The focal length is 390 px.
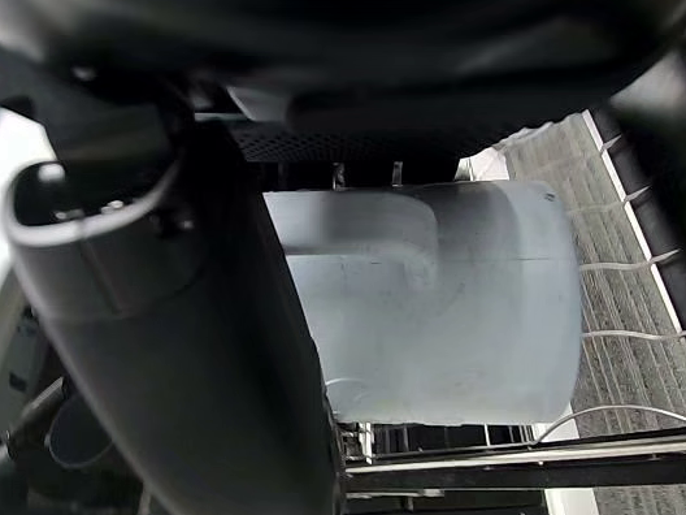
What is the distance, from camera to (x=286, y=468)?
0.214 feet

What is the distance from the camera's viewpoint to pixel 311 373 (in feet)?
0.221

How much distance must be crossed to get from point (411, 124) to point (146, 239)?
0.043 meters

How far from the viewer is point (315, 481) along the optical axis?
0.071 m

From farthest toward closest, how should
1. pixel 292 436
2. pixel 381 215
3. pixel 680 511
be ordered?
pixel 680 511 → pixel 381 215 → pixel 292 436

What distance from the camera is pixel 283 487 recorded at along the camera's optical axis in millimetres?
67

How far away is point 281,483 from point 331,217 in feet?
0.173

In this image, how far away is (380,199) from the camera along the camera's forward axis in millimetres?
88

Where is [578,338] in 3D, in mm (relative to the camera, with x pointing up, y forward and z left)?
(-19, 91, -56)

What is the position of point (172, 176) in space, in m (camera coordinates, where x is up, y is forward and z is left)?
(0.010, 0.047, 0.020)

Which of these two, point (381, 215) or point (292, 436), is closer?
point (292, 436)

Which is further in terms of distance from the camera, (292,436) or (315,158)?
(315,158)

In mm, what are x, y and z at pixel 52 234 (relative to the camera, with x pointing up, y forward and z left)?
(2, 44, 32)

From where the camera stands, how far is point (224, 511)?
6.6cm

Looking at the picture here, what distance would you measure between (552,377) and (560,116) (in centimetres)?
5.9

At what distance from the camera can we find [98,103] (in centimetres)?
4.6

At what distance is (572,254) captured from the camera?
94 mm

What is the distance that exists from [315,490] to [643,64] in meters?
0.085

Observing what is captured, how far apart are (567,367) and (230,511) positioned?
0.078 meters

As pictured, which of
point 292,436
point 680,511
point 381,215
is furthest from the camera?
point 680,511

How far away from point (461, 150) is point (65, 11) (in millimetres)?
70

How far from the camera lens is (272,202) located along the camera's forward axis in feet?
0.298
